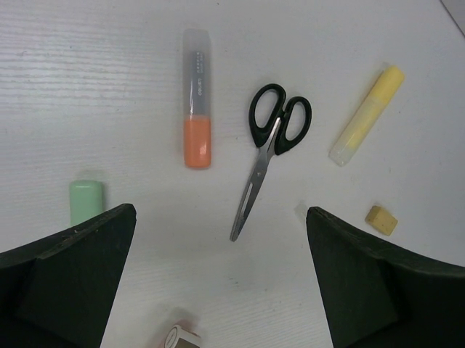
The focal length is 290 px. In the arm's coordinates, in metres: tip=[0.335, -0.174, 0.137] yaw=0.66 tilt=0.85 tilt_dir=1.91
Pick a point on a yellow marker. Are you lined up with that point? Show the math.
Yellow marker: at (389, 81)
Where the gripper would land if it went straight down: (180, 186)
Offset right in the image ≈ 0.215 m
Offset up in the image ≈ 0.105 m
Image right, in the arm's axes = (cos(yaw), sin(yaw)) = (cos(0.66), sin(0.66)) = (0.790, 0.613)
Image up, in the arm's axes = (-sin(yaw), cos(yaw)) = (-0.613, 0.790)
Move = offset right × image right + offset up × image up = 0.215 × (0.790, 0.613) + 0.105 × (-0.613, 0.790) = (0.105, 0.215) m
Target = tip + move = (0.335, -0.174) + (0.105, 0.215) = (0.440, 0.041) m
Length of the move = √(0.105² + 0.215²) = 0.239 m
Lined up (within 0.02 m)? 0.239 ≥ 0.02, so no
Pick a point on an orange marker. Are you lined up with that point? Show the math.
Orange marker: at (196, 40)
Where the gripper would land if it went straight down: (180, 186)
Offset right in the image ≈ 0.013 m
Offset up in the image ≈ 0.126 m
Image right, in the arm's axes = (cos(yaw), sin(yaw)) = (cos(0.66), sin(0.66)) = (0.790, 0.613)
Image up, in the arm's axes = (-sin(yaw), cos(yaw)) = (-0.613, 0.790)
Move = offset right × image right + offset up × image up = 0.013 × (0.790, 0.613) + 0.126 × (-0.613, 0.790) = (-0.067, 0.108) m
Target = tip + move = (0.335, -0.174) + (-0.067, 0.108) = (0.268, -0.066) m
Length of the move = √((-0.067)² + 0.108²) = 0.127 m
Lined up (within 0.02 m)? 0.127 ≥ 0.02, so no
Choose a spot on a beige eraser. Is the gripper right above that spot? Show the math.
Beige eraser: at (378, 217)
Where the gripper would land if it went straight down: (180, 186)
Offset right in the image ≈ 0.220 m
Offset up in the image ≈ -0.043 m
Image right, in the arm's axes = (cos(yaw), sin(yaw)) = (cos(0.66), sin(0.66)) = (0.790, 0.613)
Image up, in the arm's axes = (-sin(yaw), cos(yaw)) = (-0.613, 0.790)
Move = offset right × image right + offset up × image up = 0.220 × (0.790, 0.613) + (-0.043) × (-0.613, 0.790) = (0.200, 0.101) m
Target = tip + move = (0.335, -0.174) + (0.200, 0.101) = (0.535, -0.073) m
Length of the move = √(0.200² + 0.101²) = 0.224 m
Lined up (within 0.02 m)? 0.224 ≥ 0.02, so no
